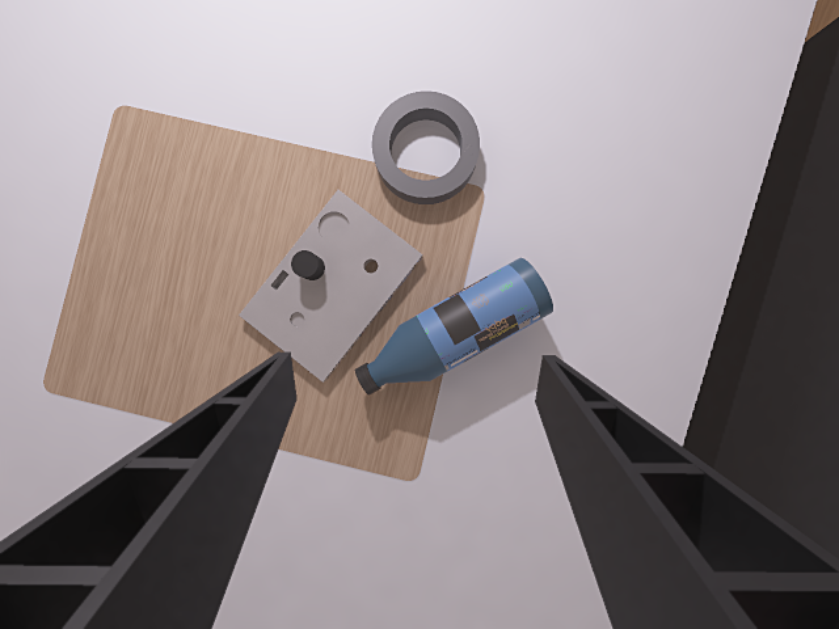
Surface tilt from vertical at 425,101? 88 degrees.
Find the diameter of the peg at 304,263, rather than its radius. 27 mm.
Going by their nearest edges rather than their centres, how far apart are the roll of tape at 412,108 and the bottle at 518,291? 95 mm.
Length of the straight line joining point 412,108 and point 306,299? 229 mm.
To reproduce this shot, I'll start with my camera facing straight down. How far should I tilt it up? 2 degrees.
